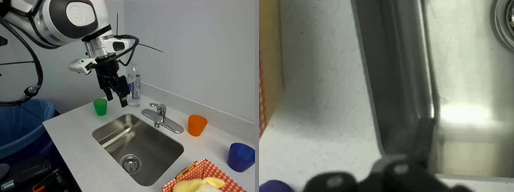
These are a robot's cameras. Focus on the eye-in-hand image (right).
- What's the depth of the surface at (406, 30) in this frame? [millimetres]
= 541
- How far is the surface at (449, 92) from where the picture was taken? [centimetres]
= 58.2
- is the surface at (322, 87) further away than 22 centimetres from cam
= yes
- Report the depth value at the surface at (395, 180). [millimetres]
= 112
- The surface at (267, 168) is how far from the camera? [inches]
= 22.4
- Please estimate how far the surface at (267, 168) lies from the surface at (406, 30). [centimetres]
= 26.9
